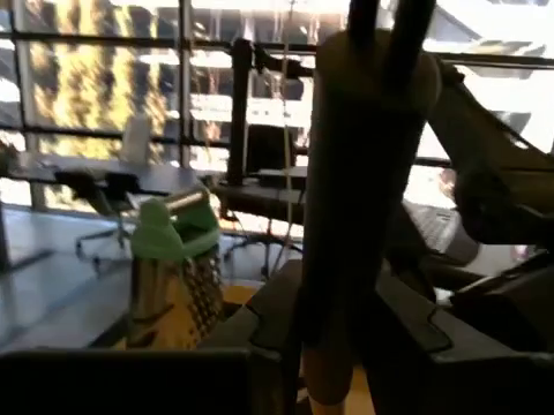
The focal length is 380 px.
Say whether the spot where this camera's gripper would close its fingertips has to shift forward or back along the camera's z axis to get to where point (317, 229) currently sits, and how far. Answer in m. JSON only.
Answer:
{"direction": "back", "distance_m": 0.040}

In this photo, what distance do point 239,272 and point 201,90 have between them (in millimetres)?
1679

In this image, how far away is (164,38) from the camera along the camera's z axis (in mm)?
3286

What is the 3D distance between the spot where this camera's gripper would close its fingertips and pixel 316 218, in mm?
46

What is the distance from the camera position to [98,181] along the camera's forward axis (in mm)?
1994

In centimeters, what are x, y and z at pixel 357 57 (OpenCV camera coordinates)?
(1.2, -2.2, 5.4)

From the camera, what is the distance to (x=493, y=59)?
291.3 cm

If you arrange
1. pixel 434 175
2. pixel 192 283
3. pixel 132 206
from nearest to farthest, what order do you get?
1. pixel 192 283
2. pixel 132 206
3. pixel 434 175

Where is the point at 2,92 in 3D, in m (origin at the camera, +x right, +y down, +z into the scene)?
(-2.644, -1.108, 3.692)

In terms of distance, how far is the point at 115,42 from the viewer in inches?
133.04

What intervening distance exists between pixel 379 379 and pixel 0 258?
3.328 metres

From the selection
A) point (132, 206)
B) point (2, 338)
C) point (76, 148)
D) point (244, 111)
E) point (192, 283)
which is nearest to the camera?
point (192, 283)

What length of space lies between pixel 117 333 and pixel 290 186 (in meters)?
0.619

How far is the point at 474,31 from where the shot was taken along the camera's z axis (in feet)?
9.434

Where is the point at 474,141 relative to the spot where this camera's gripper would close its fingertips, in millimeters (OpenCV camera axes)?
(153, -76, 200)

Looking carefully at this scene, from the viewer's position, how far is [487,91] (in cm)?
299.3

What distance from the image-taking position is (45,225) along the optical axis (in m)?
3.689

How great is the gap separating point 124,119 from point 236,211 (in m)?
2.980

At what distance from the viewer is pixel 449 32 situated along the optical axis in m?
2.911

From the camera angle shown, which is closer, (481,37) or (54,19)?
(481,37)

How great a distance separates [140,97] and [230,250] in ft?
5.450

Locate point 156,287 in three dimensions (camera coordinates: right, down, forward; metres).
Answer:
(-0.147, 0.098, 0.460)

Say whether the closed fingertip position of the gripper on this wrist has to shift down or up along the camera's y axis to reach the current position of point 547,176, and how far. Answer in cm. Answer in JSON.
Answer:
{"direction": "up", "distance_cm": 4.3}

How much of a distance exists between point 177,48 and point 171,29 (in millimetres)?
163

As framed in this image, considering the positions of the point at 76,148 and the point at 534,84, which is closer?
the point at 534,84

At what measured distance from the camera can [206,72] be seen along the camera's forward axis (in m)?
3.310
